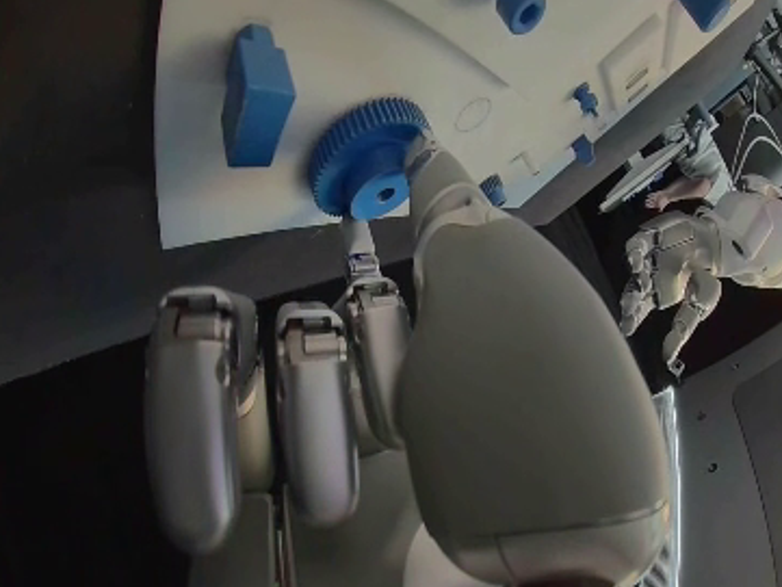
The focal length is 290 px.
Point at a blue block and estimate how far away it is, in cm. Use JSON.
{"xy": [256, 96], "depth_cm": 5.6}
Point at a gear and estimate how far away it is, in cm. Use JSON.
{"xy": [367, 161], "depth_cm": 11.8}
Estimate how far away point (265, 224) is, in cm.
14.5
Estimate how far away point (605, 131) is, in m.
0.304
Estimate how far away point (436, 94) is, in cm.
12.5
